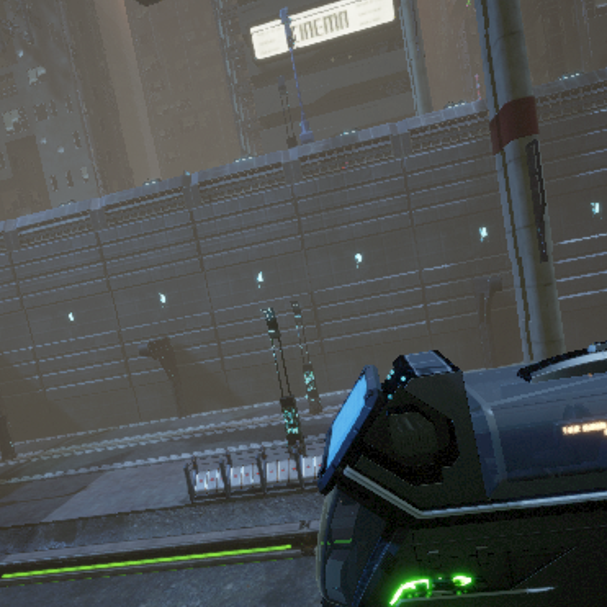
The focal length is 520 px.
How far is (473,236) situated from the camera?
29.3 metres

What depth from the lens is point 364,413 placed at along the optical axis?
19.3 ft

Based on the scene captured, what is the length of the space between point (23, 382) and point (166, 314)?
1058 centimetres

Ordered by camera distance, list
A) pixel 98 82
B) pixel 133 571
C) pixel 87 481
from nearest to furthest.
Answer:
pixel 133 571 < pixel 87 481 < pixel 98 82

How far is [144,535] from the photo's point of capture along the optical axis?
15705mm

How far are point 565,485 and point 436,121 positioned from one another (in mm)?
26916

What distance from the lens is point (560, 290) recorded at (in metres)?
28.8

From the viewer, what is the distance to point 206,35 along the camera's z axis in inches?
2738

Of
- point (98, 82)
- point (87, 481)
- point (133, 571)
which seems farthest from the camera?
point (98, 82)

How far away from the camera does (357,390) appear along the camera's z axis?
25.7 ft

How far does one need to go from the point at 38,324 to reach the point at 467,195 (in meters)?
26.4

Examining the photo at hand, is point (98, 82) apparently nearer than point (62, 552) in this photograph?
No

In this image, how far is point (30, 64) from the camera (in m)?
46.0

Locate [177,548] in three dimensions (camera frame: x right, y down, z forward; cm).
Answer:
(-359, 700, 1397)

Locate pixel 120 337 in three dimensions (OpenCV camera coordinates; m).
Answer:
(-11.31, 2.20, 31.35)

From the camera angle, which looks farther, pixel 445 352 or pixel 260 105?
pixel 260 105

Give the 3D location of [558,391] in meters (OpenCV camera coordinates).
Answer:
(3.74, 1.35, 7.92)

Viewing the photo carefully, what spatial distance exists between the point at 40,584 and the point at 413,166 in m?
25.5

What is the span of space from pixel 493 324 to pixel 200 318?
53.8ft

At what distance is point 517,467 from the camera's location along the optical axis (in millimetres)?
8079

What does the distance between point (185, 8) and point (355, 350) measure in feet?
192

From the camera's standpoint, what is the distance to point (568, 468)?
25.7ft

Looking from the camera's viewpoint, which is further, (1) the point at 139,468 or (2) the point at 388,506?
(1) the point at 139,468
